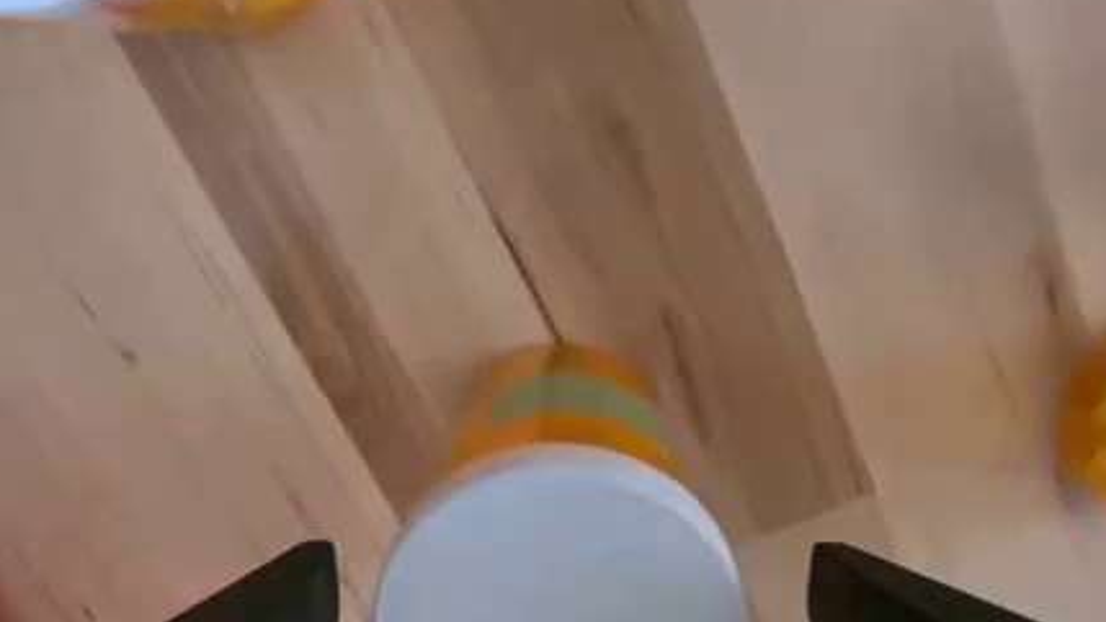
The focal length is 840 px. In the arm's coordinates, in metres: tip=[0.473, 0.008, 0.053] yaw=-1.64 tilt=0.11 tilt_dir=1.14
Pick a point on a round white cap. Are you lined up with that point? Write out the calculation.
Round white cap: at (563, 592)
Spot straight below the gripper: (583, 574)
Offset right in the image ≈ -0.002 m
Offset up in the image ≈ 0.003 m
Image right, in the arm's axes = (cos(yaw), sin(yaw)) = (cos(-1.64), sin(-1.64)) = (-0.069, -0.998)
Image up, in the arm's axes = (-sin(yaw), cos(yaw)) = (0.998, -0.069)
Move = offset right × image right + offset up × image up = -0.002 × (-0.069, -0.998) + 0.003 × (0.998, -0.069) = (0.003, 0.002) m
Goal = tip + move = (0.473, 0.008) + (0.003, 0.002) = (0.476, 0.010) m
Distance to move = √(0.003² + 0.002²) = 0.004 m
Lined up (within 0.02 m)? 0.004 < 0.02, so yes
